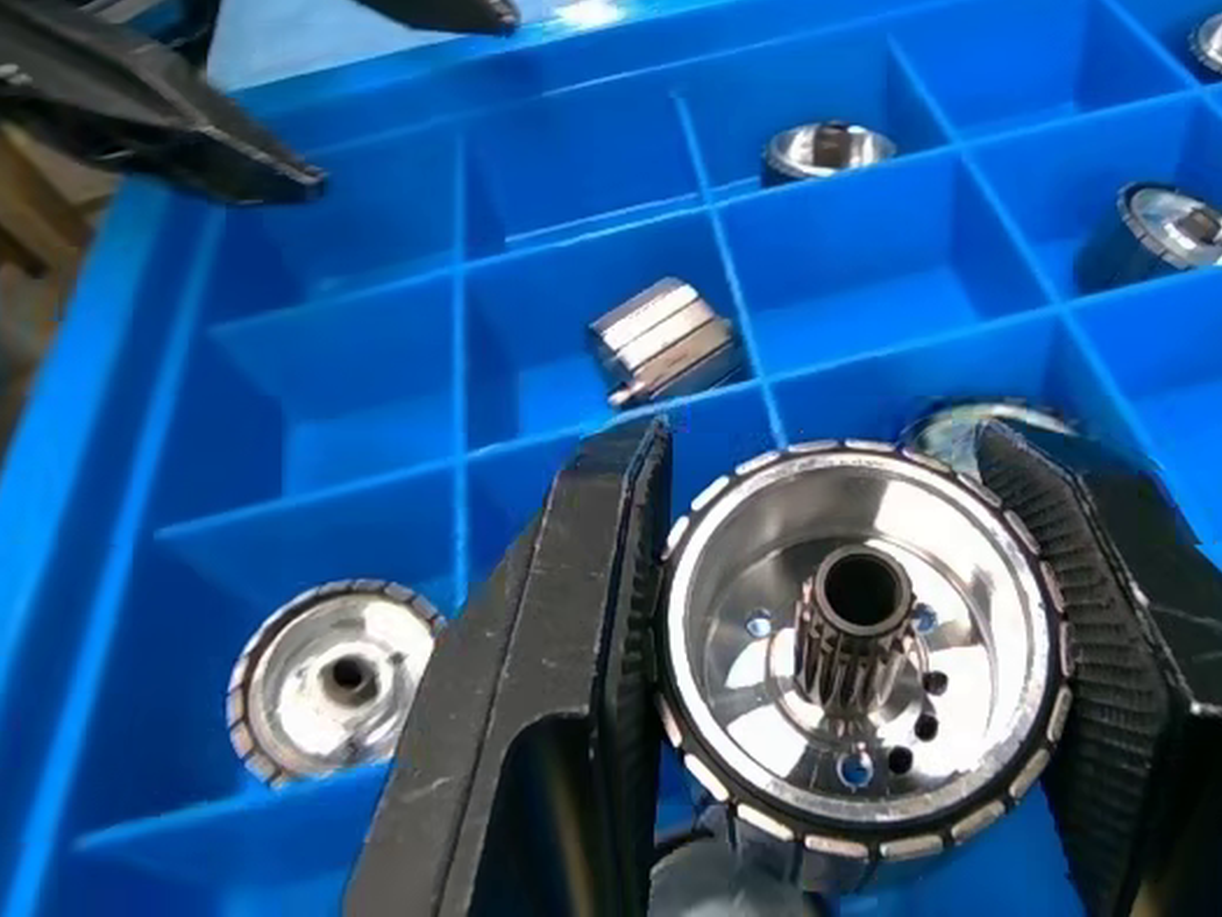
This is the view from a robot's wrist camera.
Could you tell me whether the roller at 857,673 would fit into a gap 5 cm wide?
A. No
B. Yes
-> B
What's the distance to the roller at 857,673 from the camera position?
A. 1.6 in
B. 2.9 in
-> B
